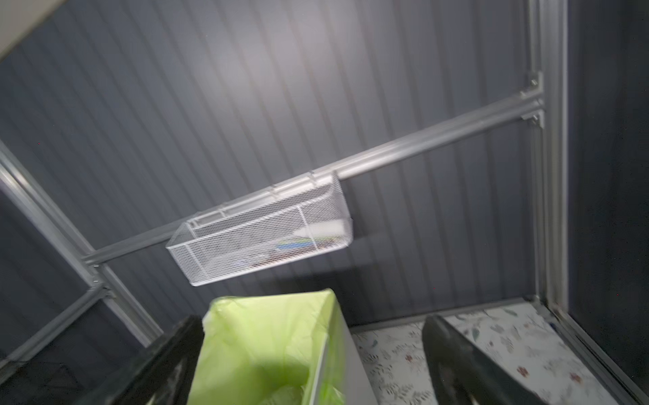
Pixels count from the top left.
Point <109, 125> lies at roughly 20.8 inches from the camera.
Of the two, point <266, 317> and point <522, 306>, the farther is point <522, 306>.
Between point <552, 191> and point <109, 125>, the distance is 37.7 inches.
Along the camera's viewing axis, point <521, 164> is 17.9 inches out.
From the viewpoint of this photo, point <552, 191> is 17.6 inches away.
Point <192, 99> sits 18.9 inches from the camera.
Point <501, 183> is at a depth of 18.6 inches.
